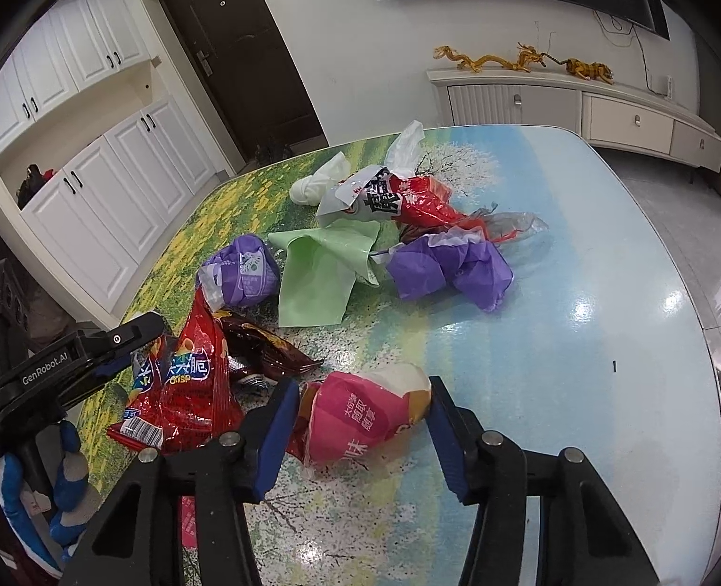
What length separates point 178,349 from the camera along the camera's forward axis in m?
0.122

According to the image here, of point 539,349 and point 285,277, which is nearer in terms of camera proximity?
point 539,349

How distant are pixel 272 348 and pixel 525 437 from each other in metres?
0.134

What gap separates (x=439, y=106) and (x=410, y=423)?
1.188 m

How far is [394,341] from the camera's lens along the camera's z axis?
6.13 inches

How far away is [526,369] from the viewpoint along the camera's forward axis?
121mm

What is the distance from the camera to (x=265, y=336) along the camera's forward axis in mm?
151

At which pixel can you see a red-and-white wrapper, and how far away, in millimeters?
(393, 198), 158 millimeters

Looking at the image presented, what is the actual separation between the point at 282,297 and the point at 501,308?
0.437ft

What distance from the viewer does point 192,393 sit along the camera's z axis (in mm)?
117

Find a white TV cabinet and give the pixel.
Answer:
(577,109)

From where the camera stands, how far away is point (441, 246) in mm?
143

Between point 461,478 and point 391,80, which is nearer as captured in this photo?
point 461,478

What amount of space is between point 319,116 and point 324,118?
30 millimetres

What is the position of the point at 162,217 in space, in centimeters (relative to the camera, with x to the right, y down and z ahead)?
(-132.0, -52.4, 157.1)

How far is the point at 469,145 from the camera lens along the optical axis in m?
0.276

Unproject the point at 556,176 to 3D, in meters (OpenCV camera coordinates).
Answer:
(0.178, -0.110, 0.206)

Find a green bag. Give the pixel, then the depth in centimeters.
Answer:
(322, 269), 17.4 centimeters

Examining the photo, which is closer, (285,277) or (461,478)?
(461,478)

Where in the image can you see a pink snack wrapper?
(365, 415)

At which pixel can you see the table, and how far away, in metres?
(577, 264), 0.146 metres

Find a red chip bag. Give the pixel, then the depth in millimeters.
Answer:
[190,377], 119 millimeters

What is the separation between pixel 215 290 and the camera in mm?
159
